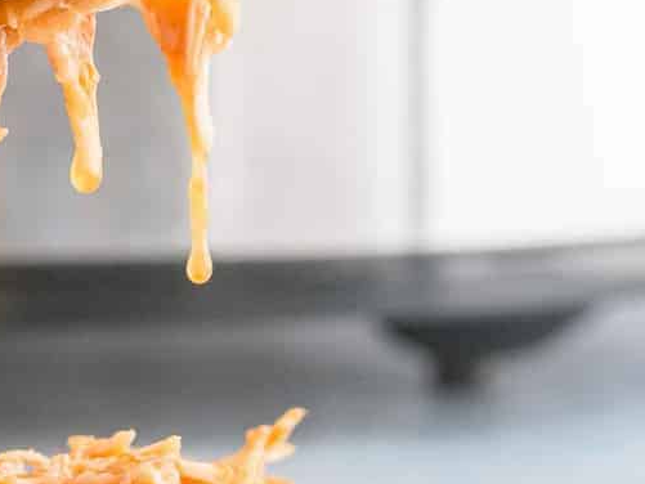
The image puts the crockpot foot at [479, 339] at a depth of 707mm.
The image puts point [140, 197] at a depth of 667mm.
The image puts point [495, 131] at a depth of 674mm.
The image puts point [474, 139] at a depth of 673mm.
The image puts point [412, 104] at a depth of 670mm.
